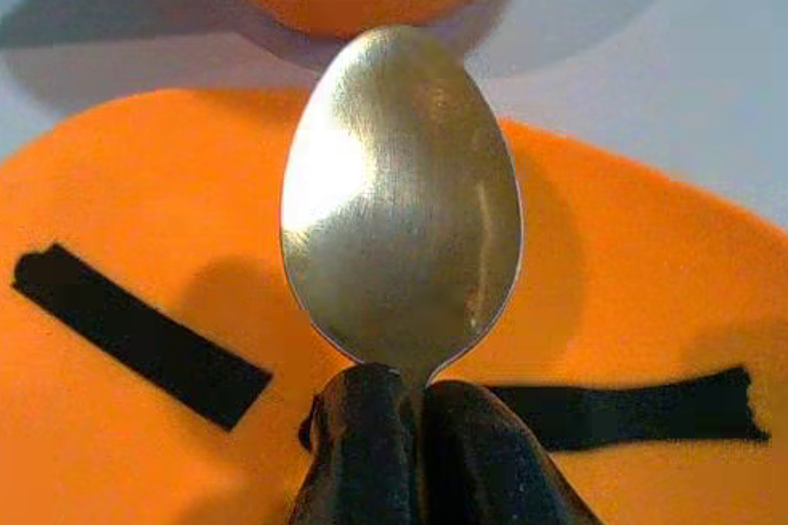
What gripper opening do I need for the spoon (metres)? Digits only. 0.049
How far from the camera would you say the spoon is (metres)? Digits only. 0.115
